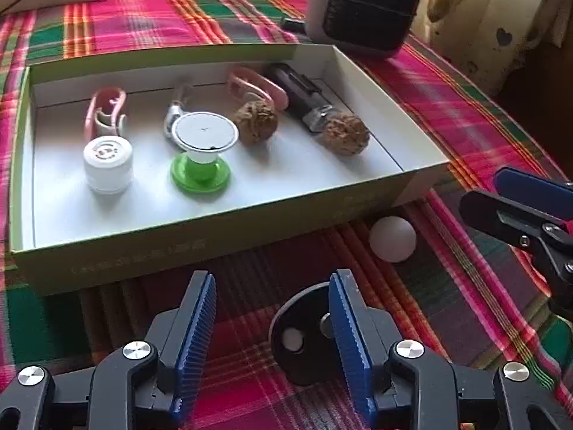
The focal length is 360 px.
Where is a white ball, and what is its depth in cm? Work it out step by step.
Location: (392, 238)
Edge pixels: (376, 255), (409, 222)
Size in the image = √((409 - 376)² + (255 - 222)²) = 47 px
True size ≈ 2.5 cm
Depth = focal length · true size / size in the image = 360 · 2.5 / 47 = 19.1 cm
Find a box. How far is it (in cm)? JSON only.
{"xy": [212, 241], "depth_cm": 15.6}
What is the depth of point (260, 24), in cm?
38.4
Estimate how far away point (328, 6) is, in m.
0.329
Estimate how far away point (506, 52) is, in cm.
77.7
